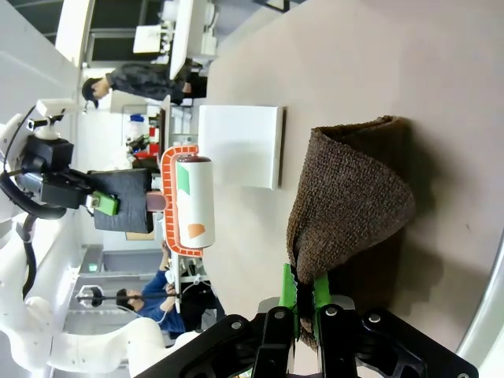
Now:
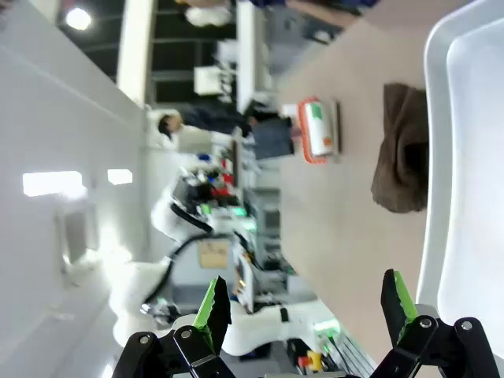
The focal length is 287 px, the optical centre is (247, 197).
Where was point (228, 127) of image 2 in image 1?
[158, 92]
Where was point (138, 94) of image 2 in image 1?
[75, 51]
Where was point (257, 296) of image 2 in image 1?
[183, 277]
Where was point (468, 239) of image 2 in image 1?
out of view
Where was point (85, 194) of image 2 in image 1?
hidden
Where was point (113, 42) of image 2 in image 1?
out of view
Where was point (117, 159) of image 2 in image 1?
hidden
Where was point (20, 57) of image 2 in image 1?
out of view
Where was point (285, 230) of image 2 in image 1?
hidden
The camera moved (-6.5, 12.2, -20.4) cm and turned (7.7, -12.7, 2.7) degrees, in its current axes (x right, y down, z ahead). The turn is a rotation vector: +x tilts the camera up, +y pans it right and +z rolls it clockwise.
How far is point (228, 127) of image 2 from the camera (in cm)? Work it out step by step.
In image 1: (158, 92)
Lens distortion: too large to triangulate
Depth by eye ≈ 248.1 cm
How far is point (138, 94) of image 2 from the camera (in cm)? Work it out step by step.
In image 1: (75, 51)
Lens distortion: too large to triangulate
Depth by eye ≈ 478.2 cm
